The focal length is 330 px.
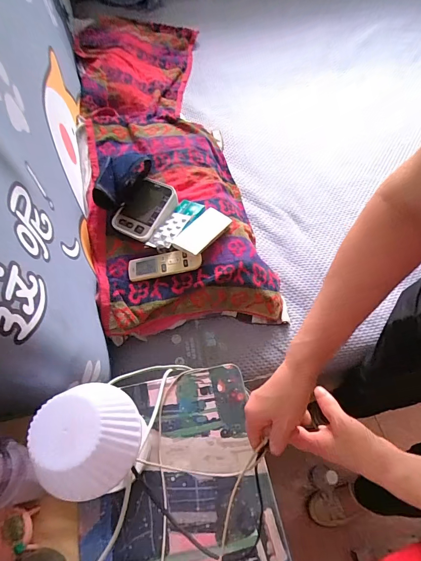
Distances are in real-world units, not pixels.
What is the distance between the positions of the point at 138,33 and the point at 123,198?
91.0cm

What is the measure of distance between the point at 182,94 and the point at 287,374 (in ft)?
4.071

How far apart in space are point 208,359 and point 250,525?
1.067 ft

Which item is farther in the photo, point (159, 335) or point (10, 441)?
point (159, 335)

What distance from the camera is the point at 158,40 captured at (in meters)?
1.331

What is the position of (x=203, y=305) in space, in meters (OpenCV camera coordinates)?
(-0.016, 0.055, 0.736)

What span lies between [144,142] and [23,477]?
805mm

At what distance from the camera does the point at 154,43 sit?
132.2cm

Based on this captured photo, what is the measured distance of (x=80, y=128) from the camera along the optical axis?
3.053ft

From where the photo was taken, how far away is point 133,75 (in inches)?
46.79

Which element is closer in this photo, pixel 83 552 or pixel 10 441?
pixel 10 441

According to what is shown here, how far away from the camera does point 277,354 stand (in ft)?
2.540

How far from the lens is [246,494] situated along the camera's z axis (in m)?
0.531

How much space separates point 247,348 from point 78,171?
0.613 meters

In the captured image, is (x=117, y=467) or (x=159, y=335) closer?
(x=117, y=467)

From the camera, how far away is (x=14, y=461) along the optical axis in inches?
16.90

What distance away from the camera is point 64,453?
1.164 feet

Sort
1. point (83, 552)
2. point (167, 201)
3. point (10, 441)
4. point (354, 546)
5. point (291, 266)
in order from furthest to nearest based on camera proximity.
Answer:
point (354, 546)
point (291, 266)
point (167, 201)
point (83, 552)
point (10, 441)

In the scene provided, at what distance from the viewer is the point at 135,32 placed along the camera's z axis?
4.105 ft

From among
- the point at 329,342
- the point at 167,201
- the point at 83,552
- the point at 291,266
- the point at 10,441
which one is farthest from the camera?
the point at 291,266

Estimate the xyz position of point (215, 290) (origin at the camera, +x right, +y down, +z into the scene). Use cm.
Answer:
(1.0, 2.2, 72.4)

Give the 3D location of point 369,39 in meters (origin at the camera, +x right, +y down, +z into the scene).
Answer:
(0.752, -1.145, 1.587)

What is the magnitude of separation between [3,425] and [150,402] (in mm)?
243
